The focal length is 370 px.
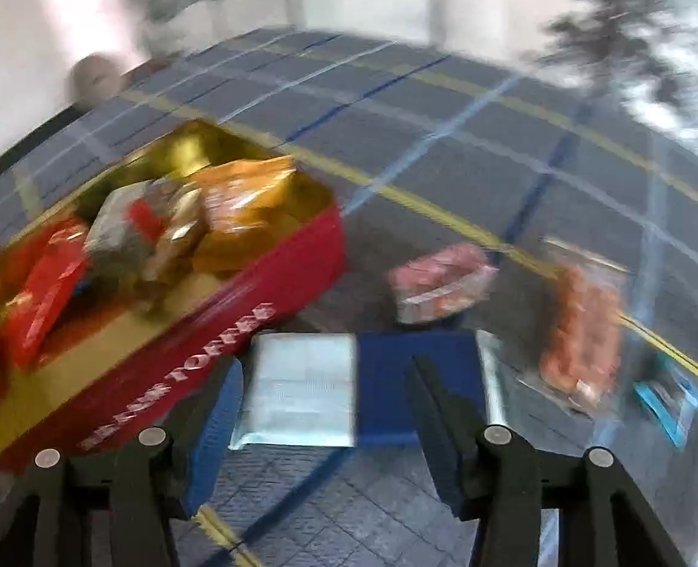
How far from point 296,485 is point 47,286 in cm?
20.4

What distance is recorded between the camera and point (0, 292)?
0.201 meters

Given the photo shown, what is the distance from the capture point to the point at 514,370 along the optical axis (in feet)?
0.562

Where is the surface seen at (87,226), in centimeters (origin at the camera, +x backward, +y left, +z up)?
(-22.1, 18.9, 4.0)

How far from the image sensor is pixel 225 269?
0.224 meters

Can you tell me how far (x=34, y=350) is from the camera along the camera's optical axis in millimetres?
183

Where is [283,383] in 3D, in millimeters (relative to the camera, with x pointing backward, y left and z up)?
(-159, 28, -44)

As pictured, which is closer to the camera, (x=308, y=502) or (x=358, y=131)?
(x=308, y=502)

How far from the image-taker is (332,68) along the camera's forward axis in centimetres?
43.3

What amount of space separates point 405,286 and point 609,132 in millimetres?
342

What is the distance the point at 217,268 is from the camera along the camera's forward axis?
0.737ft

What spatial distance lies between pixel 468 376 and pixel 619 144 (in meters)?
0.332

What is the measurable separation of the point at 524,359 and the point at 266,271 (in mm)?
135

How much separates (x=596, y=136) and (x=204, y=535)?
1.486 feet

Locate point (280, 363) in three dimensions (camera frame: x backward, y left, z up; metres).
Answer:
(-0.165, 0.030, -0.037)

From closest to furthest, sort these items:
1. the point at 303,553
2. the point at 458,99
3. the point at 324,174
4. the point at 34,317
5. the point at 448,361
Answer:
the point at 303,553, the point at 448,361, the point at 34,317, the point at 324,174, the point at 458,99

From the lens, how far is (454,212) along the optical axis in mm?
244

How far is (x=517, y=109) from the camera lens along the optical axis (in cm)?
33.9

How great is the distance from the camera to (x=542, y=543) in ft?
0.388

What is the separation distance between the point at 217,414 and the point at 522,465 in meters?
0.073

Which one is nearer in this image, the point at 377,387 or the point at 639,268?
the point at 377,387

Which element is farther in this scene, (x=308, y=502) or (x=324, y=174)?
(x=324, y=174)

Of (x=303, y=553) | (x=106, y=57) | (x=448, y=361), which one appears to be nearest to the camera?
(x=303, y=553)
